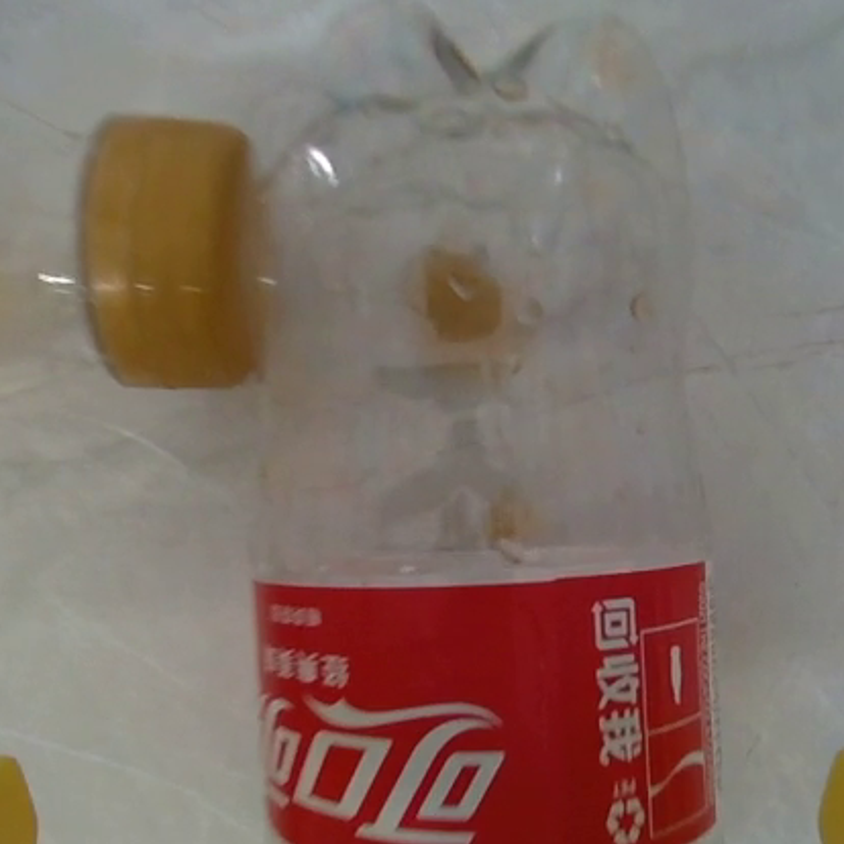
Quick sanity check: is the red-labelled plastic bottle at x=482, y=614 closer than 40 mm to the end effector tips? Answer yes or no.

Yes

